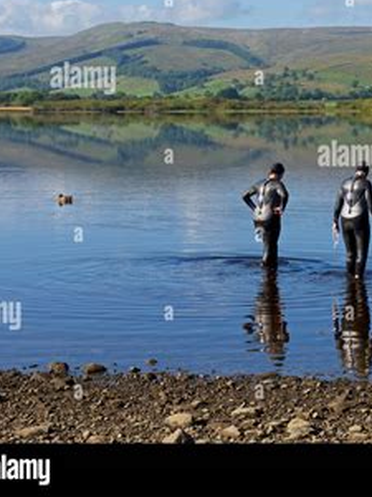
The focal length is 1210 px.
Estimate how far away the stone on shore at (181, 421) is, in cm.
1579.7
